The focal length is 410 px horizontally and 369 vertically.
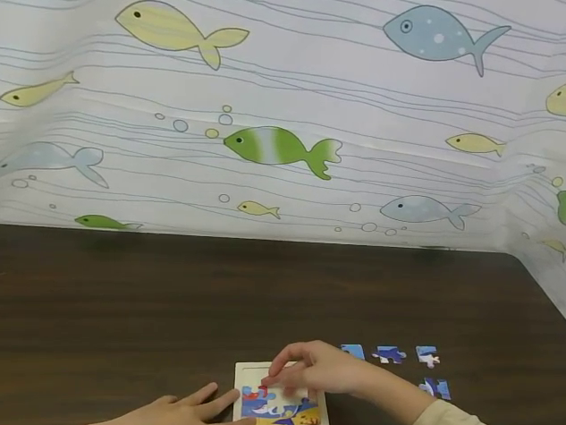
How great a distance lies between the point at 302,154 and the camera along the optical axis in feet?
2.106

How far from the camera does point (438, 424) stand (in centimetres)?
35.9

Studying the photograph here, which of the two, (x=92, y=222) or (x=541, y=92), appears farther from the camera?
(x=92, y=222)

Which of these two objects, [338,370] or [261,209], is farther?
[261,209]

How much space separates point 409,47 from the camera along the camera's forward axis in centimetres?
53.4

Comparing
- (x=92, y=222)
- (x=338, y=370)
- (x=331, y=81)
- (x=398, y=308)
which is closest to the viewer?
(x=338, y=370)

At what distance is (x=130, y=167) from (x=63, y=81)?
5.88 inches

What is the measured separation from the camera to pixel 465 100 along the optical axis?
56.5 centimetres

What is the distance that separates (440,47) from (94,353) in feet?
2.032

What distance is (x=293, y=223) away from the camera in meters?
0.715

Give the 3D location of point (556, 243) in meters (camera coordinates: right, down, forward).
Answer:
(0.489, 0.060, 0.689)

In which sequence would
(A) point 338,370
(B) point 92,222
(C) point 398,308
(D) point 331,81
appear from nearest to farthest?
(A) point 338,370
(D) point 331,81
(C) point 398,308
(B) point 92,222

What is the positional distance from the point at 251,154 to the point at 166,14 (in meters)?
0.218

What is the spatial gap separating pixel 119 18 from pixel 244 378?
1.609 ft

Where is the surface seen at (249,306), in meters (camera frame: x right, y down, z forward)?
(-0.052, 0.163, 0.651)

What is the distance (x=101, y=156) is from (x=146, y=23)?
22.3cm

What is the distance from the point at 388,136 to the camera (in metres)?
0.601

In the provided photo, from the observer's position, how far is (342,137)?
0.615 meters

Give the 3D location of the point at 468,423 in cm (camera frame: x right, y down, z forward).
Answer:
(17.4, 22.0, 35.7)

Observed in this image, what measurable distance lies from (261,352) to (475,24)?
54.2 cm

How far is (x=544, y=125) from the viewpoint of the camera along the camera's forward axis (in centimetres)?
59.8

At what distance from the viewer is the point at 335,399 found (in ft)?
1.607
